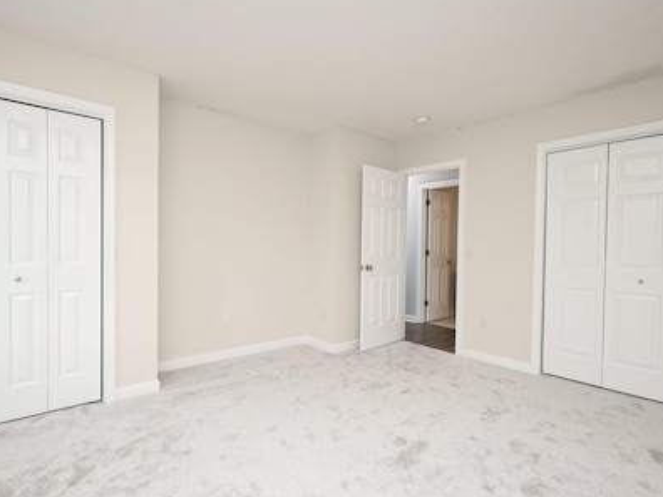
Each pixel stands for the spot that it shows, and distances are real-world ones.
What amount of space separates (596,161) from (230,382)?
12.2ft

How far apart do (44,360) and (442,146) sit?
166 inches

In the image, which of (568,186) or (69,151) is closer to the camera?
(69,151)

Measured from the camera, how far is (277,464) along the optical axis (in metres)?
2.22

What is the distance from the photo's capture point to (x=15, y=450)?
7.70 ft

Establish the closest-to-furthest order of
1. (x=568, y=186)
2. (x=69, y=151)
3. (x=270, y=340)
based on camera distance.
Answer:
1. (x=69, y=151)
2. (x=568, y=186)
3. (x=270, y=340)

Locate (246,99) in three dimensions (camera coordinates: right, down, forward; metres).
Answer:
(-0.77, -1.35, 3.77)

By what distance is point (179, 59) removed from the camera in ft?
9.77

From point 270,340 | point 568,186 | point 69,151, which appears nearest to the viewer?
point 69,151

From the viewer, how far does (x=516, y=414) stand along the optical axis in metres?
2.89

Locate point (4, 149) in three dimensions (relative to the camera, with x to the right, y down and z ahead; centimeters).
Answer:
(-210, -63, 267)

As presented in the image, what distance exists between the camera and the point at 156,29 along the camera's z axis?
2.57 meters

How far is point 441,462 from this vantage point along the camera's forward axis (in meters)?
2.24

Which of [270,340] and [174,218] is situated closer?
[174,218]

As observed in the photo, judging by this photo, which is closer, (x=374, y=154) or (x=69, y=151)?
(x=69, y=151)

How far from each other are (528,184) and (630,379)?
189 cm

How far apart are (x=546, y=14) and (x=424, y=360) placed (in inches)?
126

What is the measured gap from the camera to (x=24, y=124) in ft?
9.03

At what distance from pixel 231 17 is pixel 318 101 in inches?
55.5

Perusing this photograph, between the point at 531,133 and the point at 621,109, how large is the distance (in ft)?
2.39

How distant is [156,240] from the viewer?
325 cm

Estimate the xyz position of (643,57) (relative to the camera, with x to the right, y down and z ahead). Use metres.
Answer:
(2.16, -1.31, 2.79)

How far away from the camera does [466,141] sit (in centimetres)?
442
